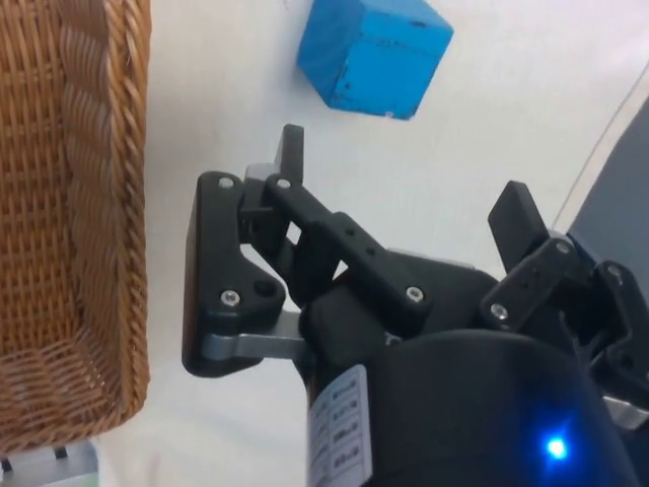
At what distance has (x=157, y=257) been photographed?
1.251 feet

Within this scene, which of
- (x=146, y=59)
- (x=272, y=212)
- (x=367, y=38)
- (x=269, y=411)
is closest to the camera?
(x=272, y=212)

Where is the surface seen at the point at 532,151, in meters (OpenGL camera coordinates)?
(0.145, 0.072, -0.435)

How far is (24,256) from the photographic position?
0.328 m

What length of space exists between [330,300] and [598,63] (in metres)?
0.336

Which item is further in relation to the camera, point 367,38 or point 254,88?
point 254,88

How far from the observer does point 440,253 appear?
18.67 inches

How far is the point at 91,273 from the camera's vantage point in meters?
0.331

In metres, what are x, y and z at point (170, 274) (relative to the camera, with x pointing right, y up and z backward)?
(-0.099, -0.013, -0.395)

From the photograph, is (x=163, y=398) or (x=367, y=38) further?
(x=163, y=398)

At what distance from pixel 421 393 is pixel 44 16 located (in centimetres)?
23.0

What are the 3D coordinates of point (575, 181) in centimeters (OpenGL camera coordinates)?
(18.9, 5.6, -47.2)

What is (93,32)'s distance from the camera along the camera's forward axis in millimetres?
235

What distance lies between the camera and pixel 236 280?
0.147 metres

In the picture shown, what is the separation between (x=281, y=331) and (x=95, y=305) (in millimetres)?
233

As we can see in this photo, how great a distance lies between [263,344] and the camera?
14.4 centimetres

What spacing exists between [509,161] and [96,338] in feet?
0.972

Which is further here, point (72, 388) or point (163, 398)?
point (163, 398)

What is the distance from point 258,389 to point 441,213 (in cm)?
21.0

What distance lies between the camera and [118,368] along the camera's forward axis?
0.351m

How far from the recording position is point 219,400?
50.5cm

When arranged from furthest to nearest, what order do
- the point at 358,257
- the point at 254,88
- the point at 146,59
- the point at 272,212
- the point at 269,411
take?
the point at 269,411 > the point at 254,88 > the point at 146,59 > the point at 272,212 > the point at 358,257

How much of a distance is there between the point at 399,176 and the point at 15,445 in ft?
0.918
